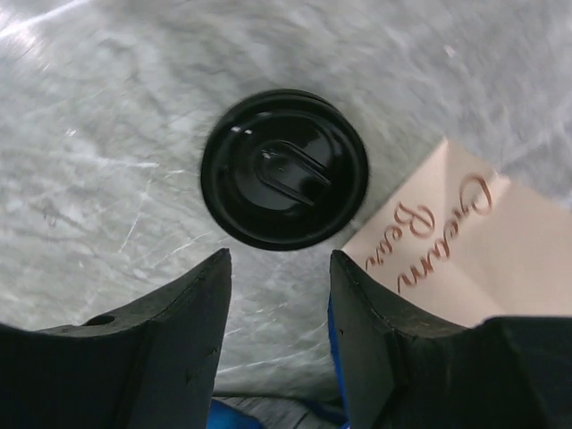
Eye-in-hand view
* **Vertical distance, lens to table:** 201 millimetres
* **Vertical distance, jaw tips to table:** 84 millimetres
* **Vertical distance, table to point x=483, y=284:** 87 millimetres
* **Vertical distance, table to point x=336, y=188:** 31 millimetres
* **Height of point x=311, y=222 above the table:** 31 millimetres
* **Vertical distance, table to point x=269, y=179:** 17 millimetres
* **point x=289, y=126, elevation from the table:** 28 millimetres
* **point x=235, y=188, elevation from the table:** 21 millimetres
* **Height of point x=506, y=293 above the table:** 99 millimetres
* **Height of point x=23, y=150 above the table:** 0 millimetres
